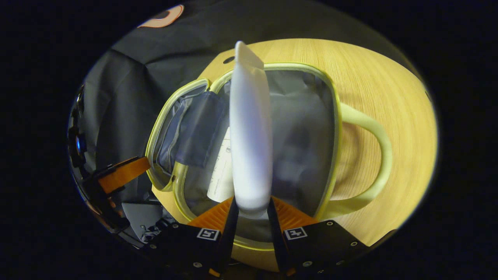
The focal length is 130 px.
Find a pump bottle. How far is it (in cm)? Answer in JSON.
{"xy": [221, 170], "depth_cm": 17.8}
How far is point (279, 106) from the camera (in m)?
0.223
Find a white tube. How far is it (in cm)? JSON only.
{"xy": [251, 136], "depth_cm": 8.7}
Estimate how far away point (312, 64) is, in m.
0.212
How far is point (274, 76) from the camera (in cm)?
19.4
